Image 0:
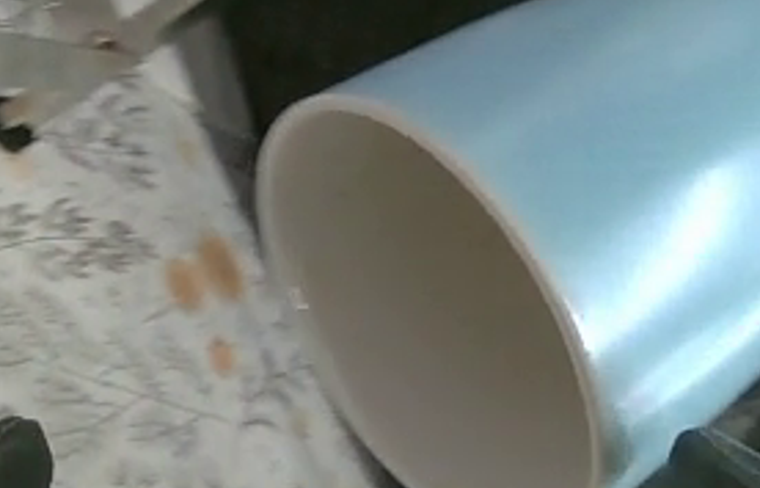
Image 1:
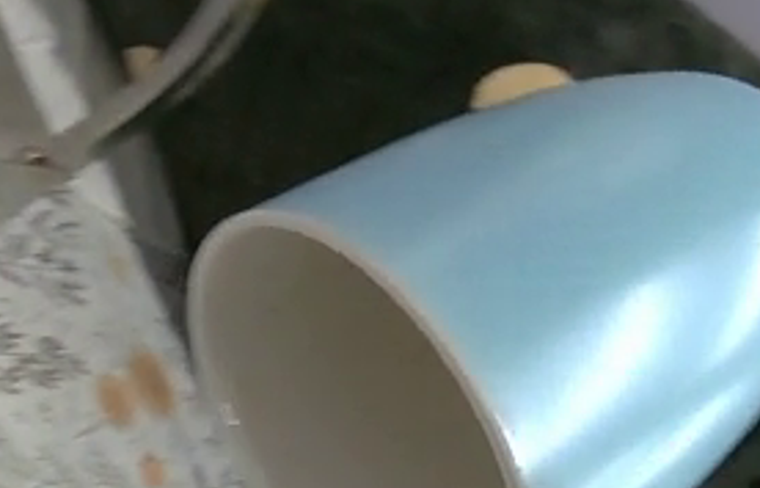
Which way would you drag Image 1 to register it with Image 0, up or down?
up
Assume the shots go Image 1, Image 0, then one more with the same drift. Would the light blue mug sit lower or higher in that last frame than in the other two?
higher
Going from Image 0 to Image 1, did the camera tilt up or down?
up
